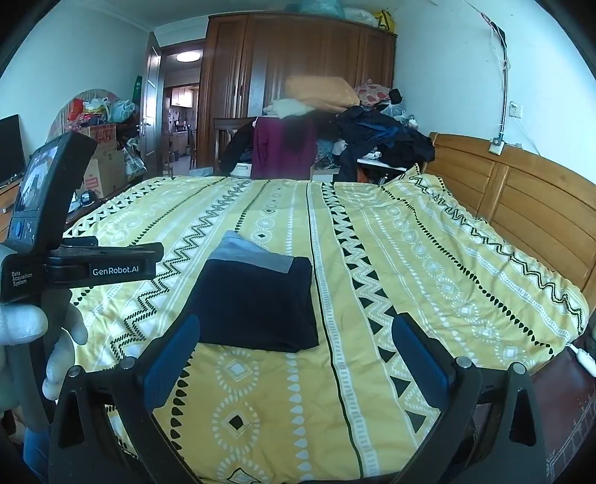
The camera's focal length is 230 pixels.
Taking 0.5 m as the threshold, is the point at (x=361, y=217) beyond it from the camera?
Yes

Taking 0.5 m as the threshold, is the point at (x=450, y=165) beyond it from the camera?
Yes

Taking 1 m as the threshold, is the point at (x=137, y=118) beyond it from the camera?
Yes

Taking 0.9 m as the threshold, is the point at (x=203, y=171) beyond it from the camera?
Yes

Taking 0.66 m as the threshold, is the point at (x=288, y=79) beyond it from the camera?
Yes

